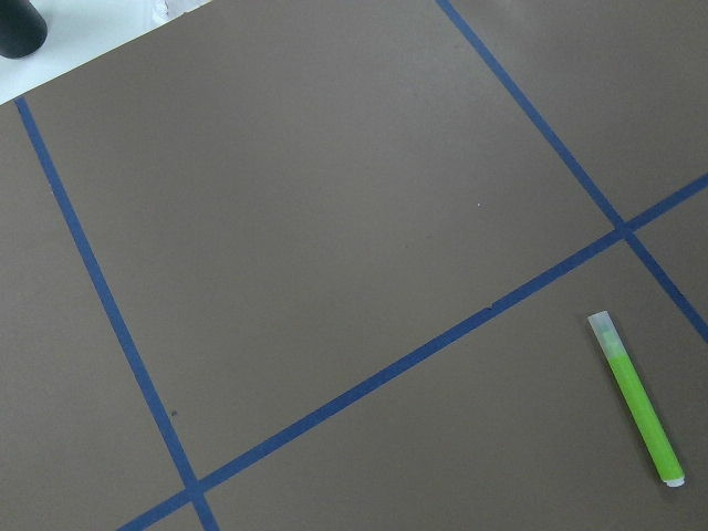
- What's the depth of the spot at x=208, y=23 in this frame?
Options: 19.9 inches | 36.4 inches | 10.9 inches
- 19.9 inches
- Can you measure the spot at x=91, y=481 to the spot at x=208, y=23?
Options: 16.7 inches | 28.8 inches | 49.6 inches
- 16.7 inches
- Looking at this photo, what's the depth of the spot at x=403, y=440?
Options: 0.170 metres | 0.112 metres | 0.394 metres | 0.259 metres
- 0.394 metres
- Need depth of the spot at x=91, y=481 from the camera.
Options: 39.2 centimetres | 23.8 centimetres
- 39.2 centimetres
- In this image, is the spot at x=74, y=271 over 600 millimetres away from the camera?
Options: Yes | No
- No
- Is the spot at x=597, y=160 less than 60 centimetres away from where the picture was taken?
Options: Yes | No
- Yes
